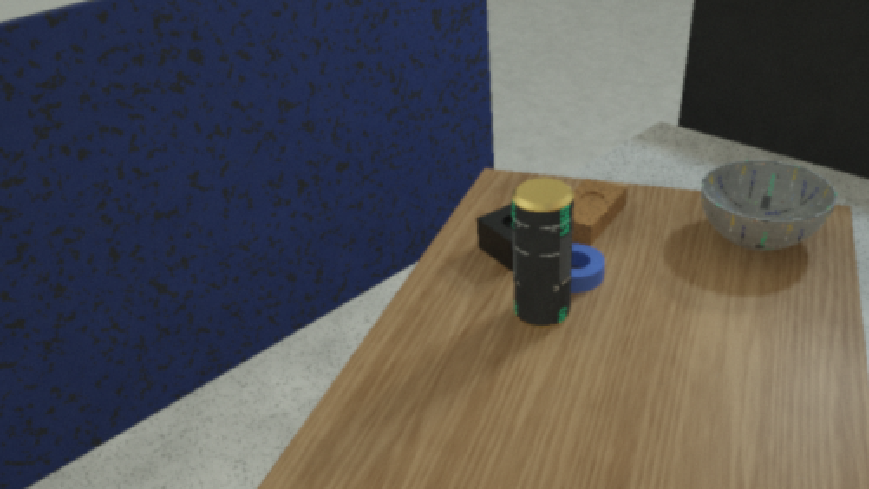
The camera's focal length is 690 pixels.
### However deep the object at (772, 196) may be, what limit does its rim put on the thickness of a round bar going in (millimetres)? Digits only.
123

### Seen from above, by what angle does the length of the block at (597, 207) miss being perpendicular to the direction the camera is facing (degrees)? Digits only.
55

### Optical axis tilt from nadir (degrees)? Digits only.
57

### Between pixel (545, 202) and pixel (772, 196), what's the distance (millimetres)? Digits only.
335

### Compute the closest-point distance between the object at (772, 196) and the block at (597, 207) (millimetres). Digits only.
88

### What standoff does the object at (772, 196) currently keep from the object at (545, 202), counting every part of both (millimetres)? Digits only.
173

